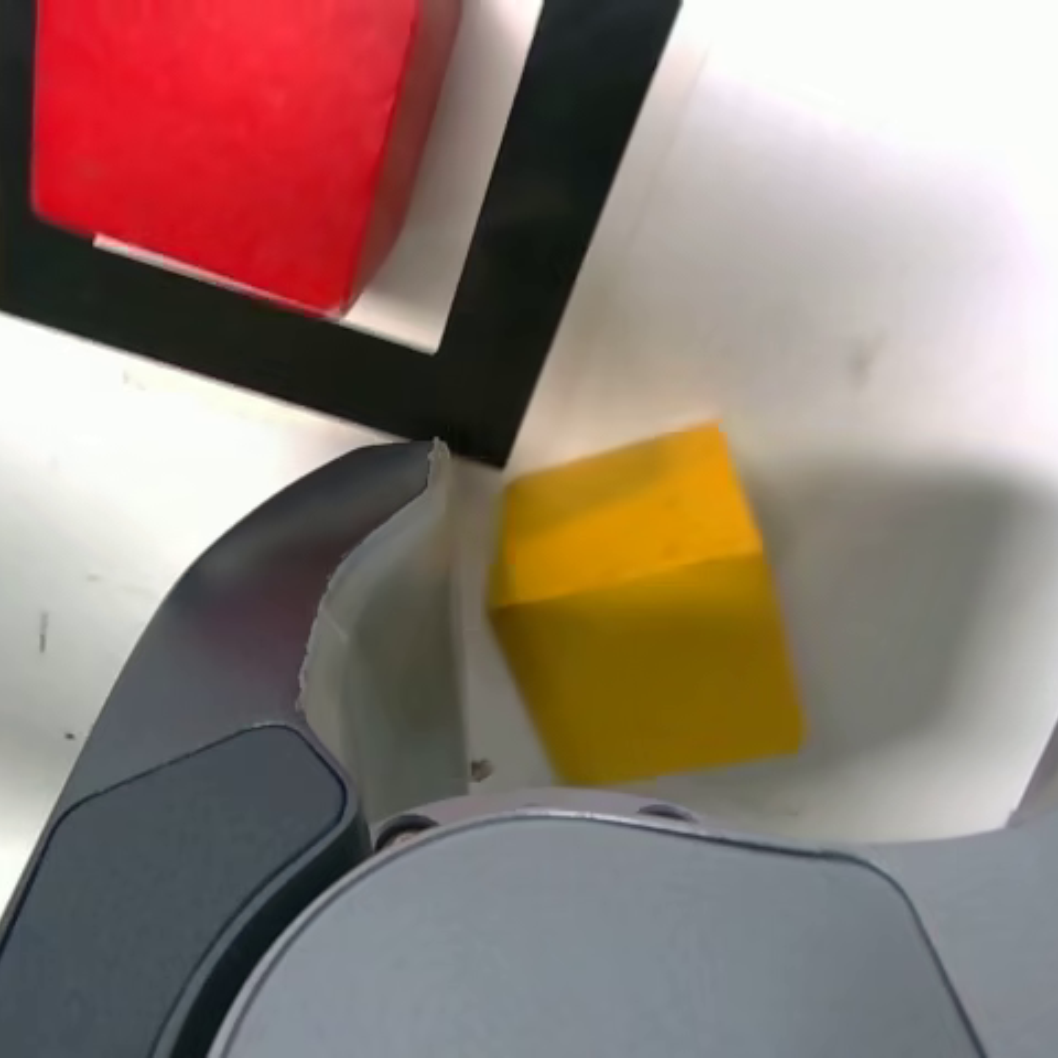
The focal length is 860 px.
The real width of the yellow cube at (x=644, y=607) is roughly 0.039 m.
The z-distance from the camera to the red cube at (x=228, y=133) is 0.095 m.
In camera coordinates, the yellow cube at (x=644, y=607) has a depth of 0.124 m.
